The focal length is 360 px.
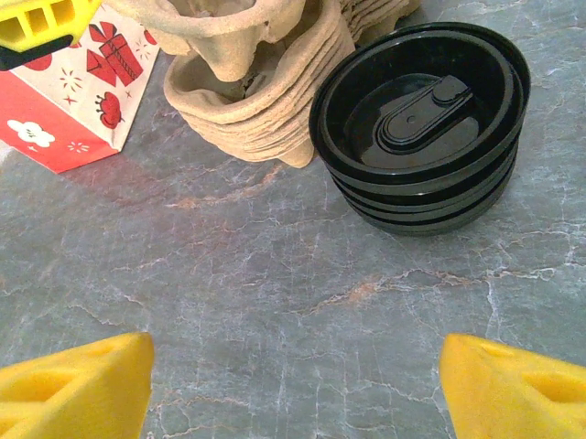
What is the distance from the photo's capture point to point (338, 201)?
22.7 cm

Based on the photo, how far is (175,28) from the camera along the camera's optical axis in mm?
148

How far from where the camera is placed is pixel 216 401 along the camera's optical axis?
0.658 ft

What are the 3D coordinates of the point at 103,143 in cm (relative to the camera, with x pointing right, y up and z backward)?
(-19.7, 7.5, -36.2)

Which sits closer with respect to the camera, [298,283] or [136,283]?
[298,283]

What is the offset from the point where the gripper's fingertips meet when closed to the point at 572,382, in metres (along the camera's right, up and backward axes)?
(0.053, 0.003, 0.025)

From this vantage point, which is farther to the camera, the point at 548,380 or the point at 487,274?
the point at 487,274

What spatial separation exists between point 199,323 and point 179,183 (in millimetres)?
129

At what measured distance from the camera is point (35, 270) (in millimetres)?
344

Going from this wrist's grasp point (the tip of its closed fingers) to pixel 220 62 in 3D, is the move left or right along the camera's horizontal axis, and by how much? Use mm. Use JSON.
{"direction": "left", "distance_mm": 36}

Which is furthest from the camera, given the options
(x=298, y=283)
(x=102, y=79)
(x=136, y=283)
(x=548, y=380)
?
(x=102, y=79)

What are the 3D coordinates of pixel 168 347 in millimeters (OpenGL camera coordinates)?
(-83, -86, -232)

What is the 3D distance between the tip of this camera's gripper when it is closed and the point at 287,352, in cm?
11.0

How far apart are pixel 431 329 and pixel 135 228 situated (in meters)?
0.247

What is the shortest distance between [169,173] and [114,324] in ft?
0.435

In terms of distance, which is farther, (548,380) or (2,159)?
(2,159)

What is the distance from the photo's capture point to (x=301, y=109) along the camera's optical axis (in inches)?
7.52

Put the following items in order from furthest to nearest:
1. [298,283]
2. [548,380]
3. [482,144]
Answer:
[298,283] → [482,144] → [548,380]

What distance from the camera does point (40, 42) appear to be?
6.50 inches

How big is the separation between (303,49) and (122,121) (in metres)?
0.276

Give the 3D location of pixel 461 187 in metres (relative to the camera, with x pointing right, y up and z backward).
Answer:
(0.065, 0.012, -0.140)

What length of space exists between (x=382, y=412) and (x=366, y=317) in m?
0.044

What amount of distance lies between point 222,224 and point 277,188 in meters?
0.048

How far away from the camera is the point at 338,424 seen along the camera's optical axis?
0.552 feet

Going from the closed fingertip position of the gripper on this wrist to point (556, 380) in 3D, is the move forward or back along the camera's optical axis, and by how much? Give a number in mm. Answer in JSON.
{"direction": "back", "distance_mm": 23}

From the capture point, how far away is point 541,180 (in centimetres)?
17.9

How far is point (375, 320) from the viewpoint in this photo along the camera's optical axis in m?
0.183
